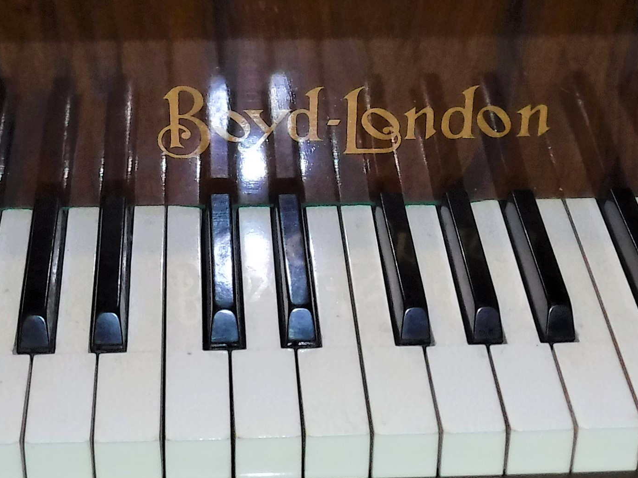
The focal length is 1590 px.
the white piano key @ 386,363 aperture needed = 2.0 cm
